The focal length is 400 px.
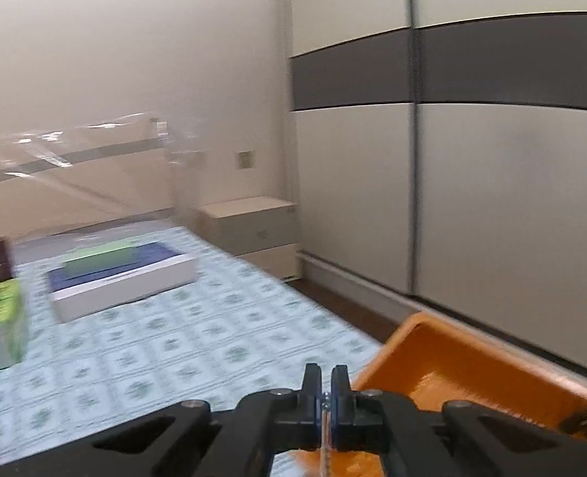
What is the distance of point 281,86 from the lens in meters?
2.13

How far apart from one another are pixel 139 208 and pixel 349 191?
974 mm

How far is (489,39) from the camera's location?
109.0 centimetres

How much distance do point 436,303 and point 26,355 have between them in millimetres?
1424

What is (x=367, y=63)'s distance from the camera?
5.200 feet

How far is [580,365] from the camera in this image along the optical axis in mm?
1017

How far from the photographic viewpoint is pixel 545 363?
109.4cm

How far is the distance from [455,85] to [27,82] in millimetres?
1775

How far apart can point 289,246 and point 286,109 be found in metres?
0.77

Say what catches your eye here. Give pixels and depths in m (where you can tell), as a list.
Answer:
- tray (458,371): 0.401 m
- thin silvery chain (324,445)

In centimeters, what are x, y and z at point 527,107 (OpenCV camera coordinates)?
(70.2, -41.9, 104.1)

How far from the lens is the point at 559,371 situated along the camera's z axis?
41.09 inches

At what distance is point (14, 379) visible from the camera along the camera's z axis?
55.7 centimetres

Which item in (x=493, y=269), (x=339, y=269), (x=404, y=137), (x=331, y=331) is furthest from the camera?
(x=339, y=269)

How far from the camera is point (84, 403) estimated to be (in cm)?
50.9

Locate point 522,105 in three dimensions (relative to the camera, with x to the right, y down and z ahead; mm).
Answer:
(690, -426, 1051)

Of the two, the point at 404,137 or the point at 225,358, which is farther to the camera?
the point at 404,137

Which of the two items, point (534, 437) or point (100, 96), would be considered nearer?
point (534, 437)
